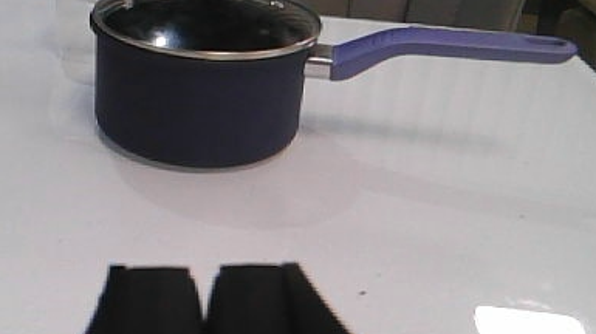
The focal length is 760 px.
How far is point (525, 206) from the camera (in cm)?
53.5
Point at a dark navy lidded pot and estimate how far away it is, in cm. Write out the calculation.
Pixel: (203, 81)
Edges: (96, 55), (573, 55)
Apparent size = 573 - 96 = 477 px
True size ≈ 33.3 cm
Depth = focal length × true size / apparent size = 760 × 33.3 / 477 = 53.1 cm
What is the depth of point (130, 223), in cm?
47.7
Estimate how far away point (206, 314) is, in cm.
10.4
